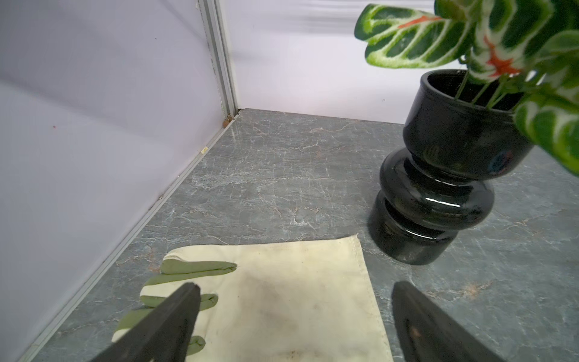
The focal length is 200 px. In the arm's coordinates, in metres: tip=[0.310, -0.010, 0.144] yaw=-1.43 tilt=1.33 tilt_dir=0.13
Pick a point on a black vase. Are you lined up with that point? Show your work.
Black vase: at (465, 144)
Going straight down, the gripper lands at: (289, 360)
Offset right in the picture: about 0.128 m
Offset up in the picture: about 0.088 m
Picture right, in the arm's axes = (cos(yaw), sin(yaw)) = (cos(-1.43), sin(-1.43)) = (0.140, -0.990)
Picture up, in the arm's axes = (-sin(yaw), cos(yaw)) = (0.990, 0.140)
Move = offset right * picture right + offset up * picture up = 0.128 * (0.140, -0.990) + 0.088 * (0.990, 0.140) = (0.105, -0.114) m
Goal = tip + move = (0.310, -0.010) + (0.105, -0.114) = (0.415, -0.124) m
Distance to move = sqrt(0.105^2 + (-0.114)^2) = 0.155 m
Lined up (within 0.02 m)? 0.155 >= 0.02, so no
